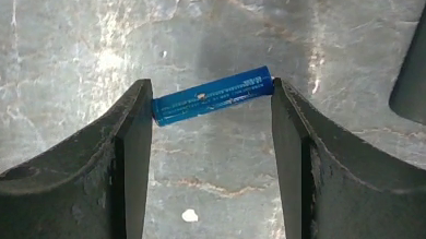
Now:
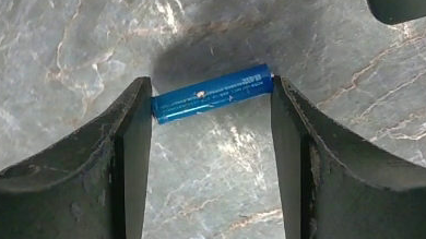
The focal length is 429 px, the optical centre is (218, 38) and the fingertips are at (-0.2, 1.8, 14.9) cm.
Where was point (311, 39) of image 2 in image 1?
[339, 89]
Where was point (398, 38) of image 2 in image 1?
[392, 127]
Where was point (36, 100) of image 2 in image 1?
out of view
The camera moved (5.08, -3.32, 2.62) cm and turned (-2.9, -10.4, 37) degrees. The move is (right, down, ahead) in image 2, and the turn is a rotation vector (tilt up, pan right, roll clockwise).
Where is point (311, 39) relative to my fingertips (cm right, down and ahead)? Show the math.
Same point in image 1: (339, 89)
Lens distortion: small
With the camera's turn undone = (339, 89) rotated by (2.9, 10.4, -37) degrees = (423, -43)
Parallax in x = 423 - 311 = 112 px
Pixels from centre = 423 - 218 = 205 px
Depth = (focal length * move right - pixels from centre * move ahead) / parallax = (429 * 5.08 - 205 * 2.62) / 112 = (2179.32 - 537.1) / 112 = 1642.22 / 112 = 14.7 cm
Right of the camera = (x - centre x) * depth / focal length = (311 - 218) * 14.7 / 429 = 3.2 cm
Down from the camera = (y - centre y) * depth / focal length = (39 - 38) * 14.7 / 429 = 0.0 cm
From the fingertips = (right, down, depth) - fingertips = (3.2, 0.0, 14.7) - (-0.2, 1.8, 14.9) = (3.4, -1.8, -0.2) cm
Would the fingertips close on that exact spot? maybe
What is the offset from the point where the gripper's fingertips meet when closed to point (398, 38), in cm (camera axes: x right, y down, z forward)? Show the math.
Same point in image 1: (392, 127)
Lens distortion: small
With the camera's turn undone = (392, 127) rotated by (2.9, 10.4, -37) degrees = (500, -47)
Parallax in x = 500 - 398 = 102 px
Pixels from centre = 500 - 218 = 282 px
Depth = (focal length * move right - pixels from centre * move ahead) / parallax = (429 * 5.08 - 282 * 2.62) / 102 = (2179.32 - 738.84) / 102 = 1440.48 / 102 = 14.1 cm
Right of the camera = (x - centre x) * depth / focal length = (398 - 218) * 14.1 / 429 = 5.9 cm
Down from the camera = (y - centre y) * depth / focal length = (38 - 38) * 14.1 / 429 = 0.0 cm
From the fingertips = (right, down, depth) - fingertips = (5.9, 0.0, 14.1) - (-0.2, 1.8, 14.9) = (6.1, -1.8, -0.8) cm
Would the fingertips close on that exact spot? no
